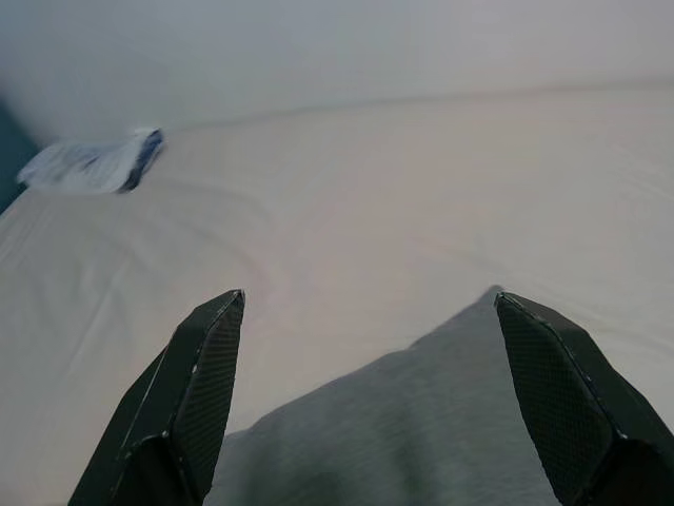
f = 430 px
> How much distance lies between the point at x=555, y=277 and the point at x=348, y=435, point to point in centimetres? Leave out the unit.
30.5
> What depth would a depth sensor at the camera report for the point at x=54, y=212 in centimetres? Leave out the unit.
81.8
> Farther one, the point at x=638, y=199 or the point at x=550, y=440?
point at x=638, y=199
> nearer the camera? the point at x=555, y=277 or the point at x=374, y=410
point at x=374, y=410
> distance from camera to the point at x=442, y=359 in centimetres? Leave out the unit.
28.3
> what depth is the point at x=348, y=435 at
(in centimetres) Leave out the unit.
25.7
